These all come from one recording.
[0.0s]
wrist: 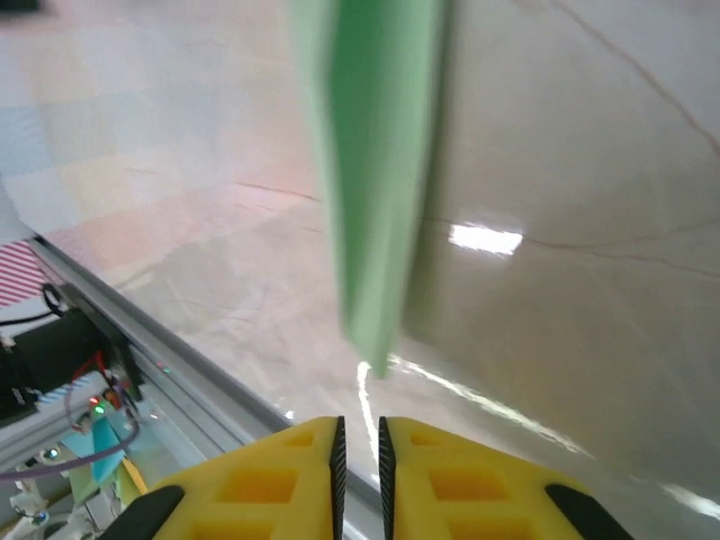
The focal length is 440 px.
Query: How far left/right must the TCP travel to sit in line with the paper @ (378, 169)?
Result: Right: 0.3 cm
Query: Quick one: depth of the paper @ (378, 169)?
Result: Approximately 8.8 cm
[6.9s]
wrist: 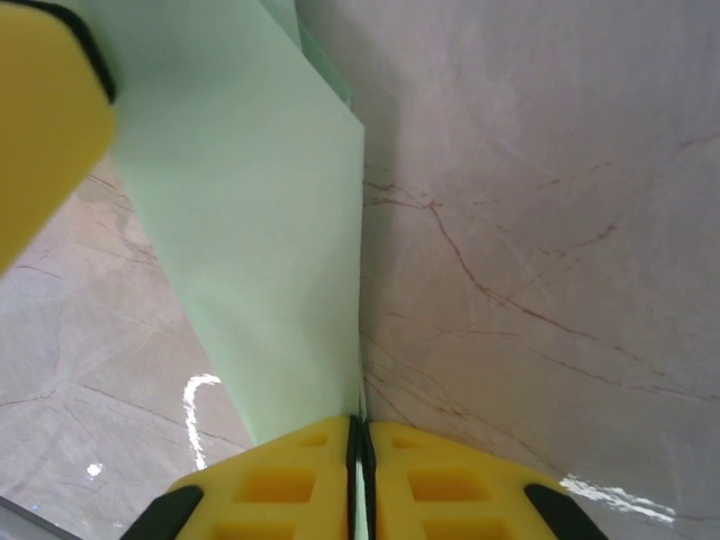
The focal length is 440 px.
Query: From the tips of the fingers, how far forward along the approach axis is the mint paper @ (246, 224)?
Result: Approximately 0.7 cm
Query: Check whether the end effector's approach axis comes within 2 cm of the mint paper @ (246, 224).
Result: No
